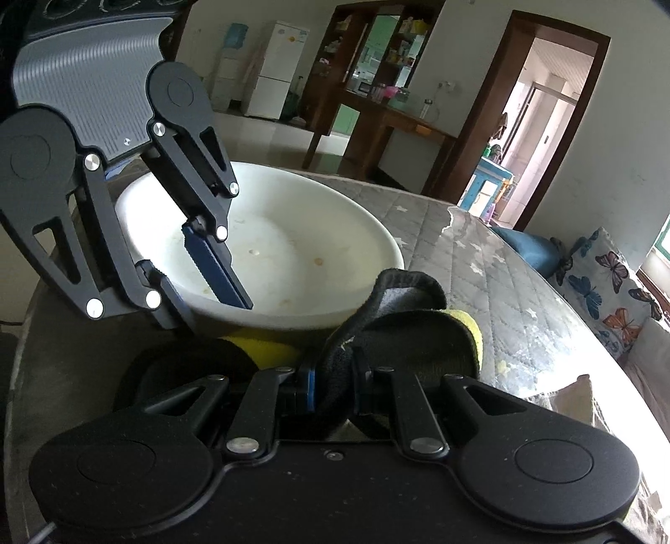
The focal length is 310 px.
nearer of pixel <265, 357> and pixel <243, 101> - Pixel <265, 357>.
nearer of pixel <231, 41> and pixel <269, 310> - Pixel <269, 310>.
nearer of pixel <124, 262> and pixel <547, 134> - Pixel <124, 262>.
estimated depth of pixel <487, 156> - 3.02 meters.
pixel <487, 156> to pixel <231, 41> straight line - 3.63 meters.
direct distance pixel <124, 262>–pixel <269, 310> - 0.12 meters.
